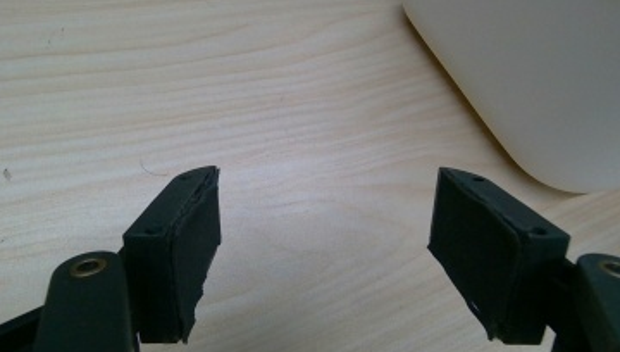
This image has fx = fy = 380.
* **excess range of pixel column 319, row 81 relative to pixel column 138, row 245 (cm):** 13.2
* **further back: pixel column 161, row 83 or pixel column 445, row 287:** pixel column 161, row 83
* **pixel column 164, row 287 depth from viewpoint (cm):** 6.9
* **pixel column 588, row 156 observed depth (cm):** 15.6
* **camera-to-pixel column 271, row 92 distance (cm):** 19.0
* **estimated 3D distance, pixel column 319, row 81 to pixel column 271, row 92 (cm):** 2.7
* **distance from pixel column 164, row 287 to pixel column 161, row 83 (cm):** 13.8
